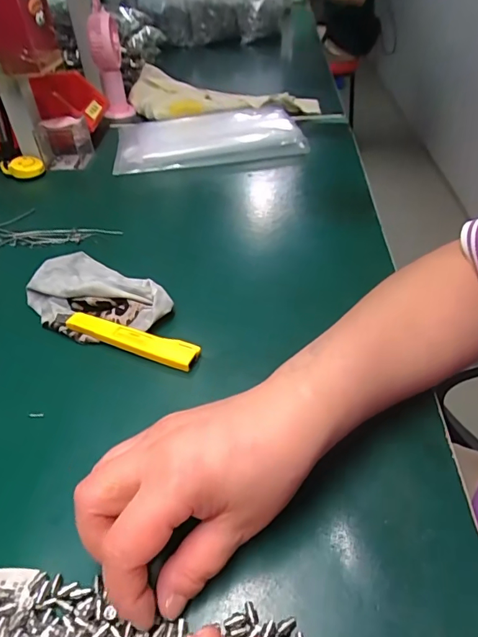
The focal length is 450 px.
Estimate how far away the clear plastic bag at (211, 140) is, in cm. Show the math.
Edge pixels: (114, 158), (305, 137)
Real span across the line of sight ≈ 28.8 cm
Apparent span = √((305 − 114)² + (158 − 137)²) = 192 px
Depth = focal length × real span / apparent span = 450 × 28.8 / 192 = 67.5 cm
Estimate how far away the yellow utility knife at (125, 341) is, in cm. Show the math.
Edge pixels: (68, 317), (195, 360)
Real span across the line of sight ≈ 10.5 cm
Apparent span = √((195 − 68)² + (360 − 317)²) = 134 px
Depth = focal length × real span / apparent span = 450 × 10.5 / 134 = 35.3 cm
